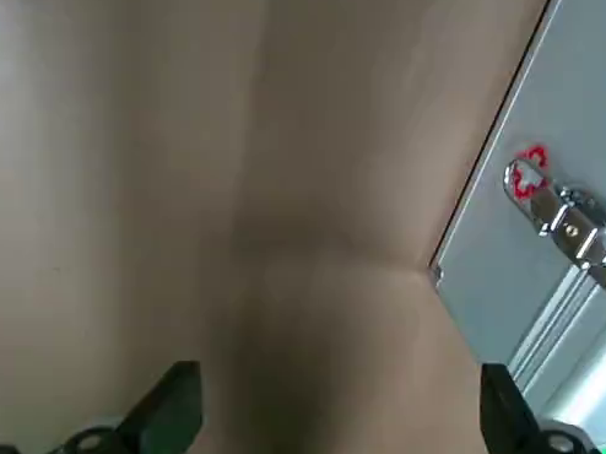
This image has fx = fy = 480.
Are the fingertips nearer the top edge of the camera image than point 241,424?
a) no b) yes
b)

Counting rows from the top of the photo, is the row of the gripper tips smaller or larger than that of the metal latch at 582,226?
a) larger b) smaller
a)

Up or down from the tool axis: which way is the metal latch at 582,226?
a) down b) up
b)

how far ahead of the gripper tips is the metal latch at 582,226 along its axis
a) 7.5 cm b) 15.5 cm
a)

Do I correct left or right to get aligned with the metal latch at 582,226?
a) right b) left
a)

